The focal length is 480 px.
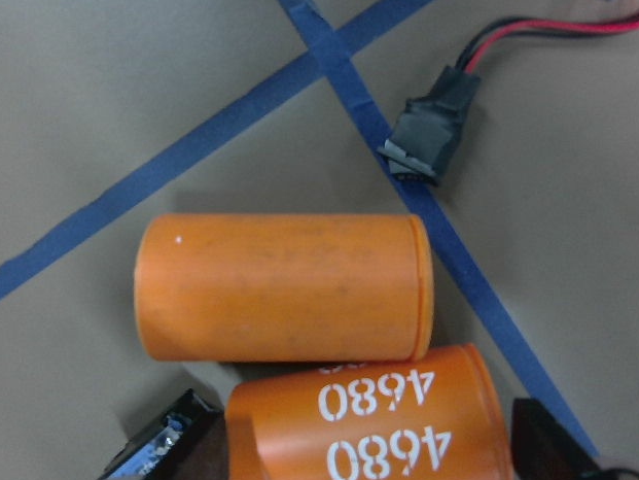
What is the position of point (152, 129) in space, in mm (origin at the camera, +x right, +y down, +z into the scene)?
(-58, -39, 168)

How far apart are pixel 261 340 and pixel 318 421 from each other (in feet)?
0.09

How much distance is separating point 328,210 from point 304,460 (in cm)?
8.2

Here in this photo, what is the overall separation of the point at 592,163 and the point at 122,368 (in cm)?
18.7

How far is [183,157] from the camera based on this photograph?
0.554 feet

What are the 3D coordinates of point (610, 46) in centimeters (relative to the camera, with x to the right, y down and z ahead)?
(10.2, -6.8, 16.5)

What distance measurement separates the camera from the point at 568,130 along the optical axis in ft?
0.55

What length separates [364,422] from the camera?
5.28 inches

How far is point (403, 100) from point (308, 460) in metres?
0.12

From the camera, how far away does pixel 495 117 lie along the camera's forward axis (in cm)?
16.8

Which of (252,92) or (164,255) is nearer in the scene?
(164,255)

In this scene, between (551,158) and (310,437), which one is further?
(551,158)

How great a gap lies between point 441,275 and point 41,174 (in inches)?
5.82

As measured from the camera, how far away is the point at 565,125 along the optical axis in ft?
0.55

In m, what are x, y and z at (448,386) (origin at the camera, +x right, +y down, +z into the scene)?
(0.037, 0.042, 0.136)

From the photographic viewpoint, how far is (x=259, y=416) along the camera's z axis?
13.9 centimetres

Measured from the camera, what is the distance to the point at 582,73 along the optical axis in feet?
0.55

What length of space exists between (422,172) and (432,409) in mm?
71

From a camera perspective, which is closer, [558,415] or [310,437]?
[310,437]

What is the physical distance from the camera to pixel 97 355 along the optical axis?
0.18 m

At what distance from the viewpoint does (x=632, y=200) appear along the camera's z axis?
0.17 m
